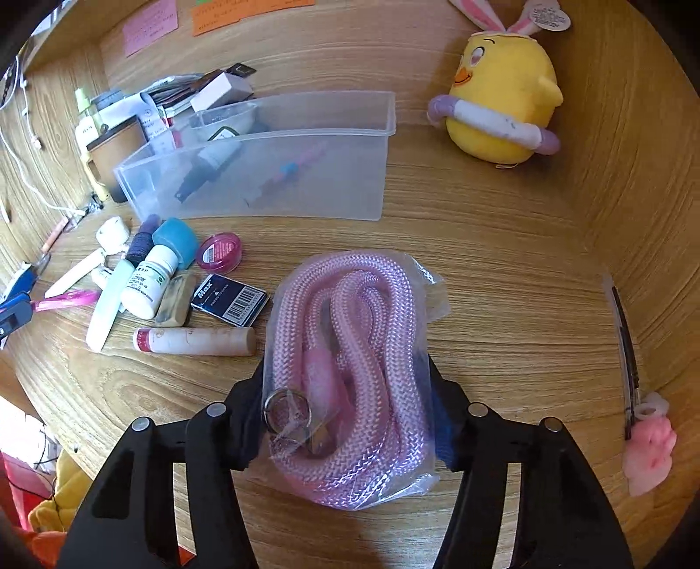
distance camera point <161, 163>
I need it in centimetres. The camera is 16.8 centimetres from point <161, 163>.
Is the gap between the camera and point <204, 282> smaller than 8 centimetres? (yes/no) No
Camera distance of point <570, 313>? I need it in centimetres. 13.5 centimetres from the camera.
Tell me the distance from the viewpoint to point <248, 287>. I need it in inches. It's 6.2 inches away.
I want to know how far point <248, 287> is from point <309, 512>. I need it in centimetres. Best guess: 12.7 centimetres.
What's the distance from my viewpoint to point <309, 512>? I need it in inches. Looks like 3.4 inches.
